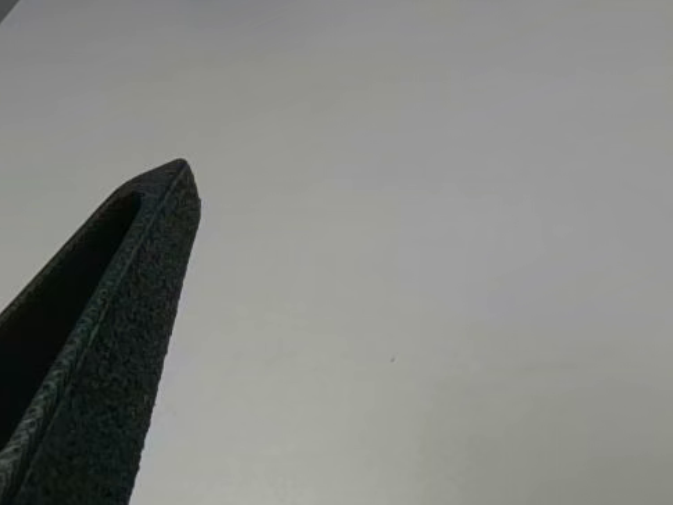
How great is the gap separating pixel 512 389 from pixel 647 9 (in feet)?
0.721

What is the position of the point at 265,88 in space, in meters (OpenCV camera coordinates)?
(-0.030, -0.074, 0.407)

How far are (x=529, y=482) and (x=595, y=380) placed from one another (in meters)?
0.038

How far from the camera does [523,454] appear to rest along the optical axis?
24.3cm

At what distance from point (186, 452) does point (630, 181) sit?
0.570 feet

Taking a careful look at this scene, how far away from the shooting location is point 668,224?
291 mm

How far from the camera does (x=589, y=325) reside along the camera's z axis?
0.269 m

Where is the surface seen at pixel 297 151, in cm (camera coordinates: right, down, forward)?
(-1.4, -4.1, 36.6)

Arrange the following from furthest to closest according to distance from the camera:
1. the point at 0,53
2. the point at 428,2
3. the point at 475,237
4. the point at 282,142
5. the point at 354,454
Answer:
the point at 0,53
the point at 428,2
the point at 282,142
the point at 475,237
the point at 354,454

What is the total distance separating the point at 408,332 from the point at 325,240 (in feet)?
0.186

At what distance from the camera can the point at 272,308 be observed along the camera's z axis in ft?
1.004

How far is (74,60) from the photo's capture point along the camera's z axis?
0.466 metres

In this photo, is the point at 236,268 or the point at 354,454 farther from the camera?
the point at 236,268

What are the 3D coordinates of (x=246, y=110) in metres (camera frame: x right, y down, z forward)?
(-0.037, -0.062, 0.397)

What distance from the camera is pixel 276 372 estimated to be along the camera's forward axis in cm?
28.6

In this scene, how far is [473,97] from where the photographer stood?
367mm

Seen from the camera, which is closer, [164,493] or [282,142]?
[164,493]

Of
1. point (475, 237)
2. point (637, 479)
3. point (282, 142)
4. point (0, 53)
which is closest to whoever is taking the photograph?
point (637, 479)

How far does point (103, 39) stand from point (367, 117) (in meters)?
0.173

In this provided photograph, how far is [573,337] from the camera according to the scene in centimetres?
26.7

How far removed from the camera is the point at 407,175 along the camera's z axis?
340 mm

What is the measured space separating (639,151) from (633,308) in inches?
3.05
